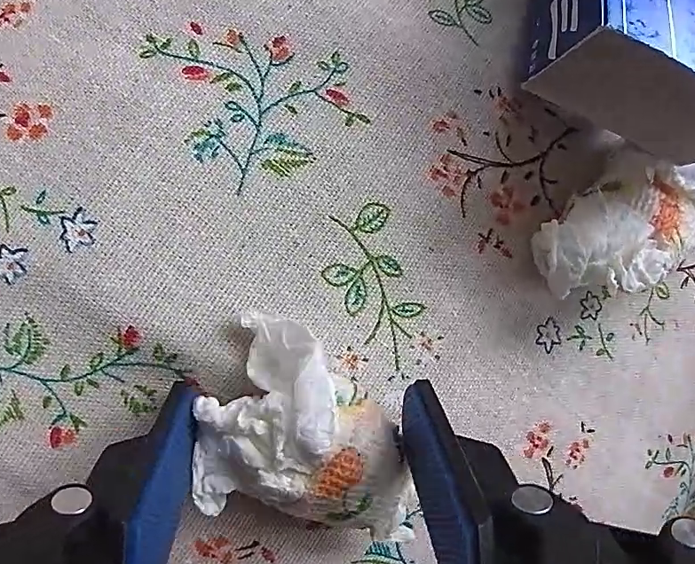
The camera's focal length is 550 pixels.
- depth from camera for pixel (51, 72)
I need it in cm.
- 11.0 cm.
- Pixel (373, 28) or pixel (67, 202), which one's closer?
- Pixel (67, 202).
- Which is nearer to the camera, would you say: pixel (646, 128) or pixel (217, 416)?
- Pixel (217, 416).
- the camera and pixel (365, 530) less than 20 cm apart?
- Yes.
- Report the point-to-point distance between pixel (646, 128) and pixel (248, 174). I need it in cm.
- 10.6 cm.
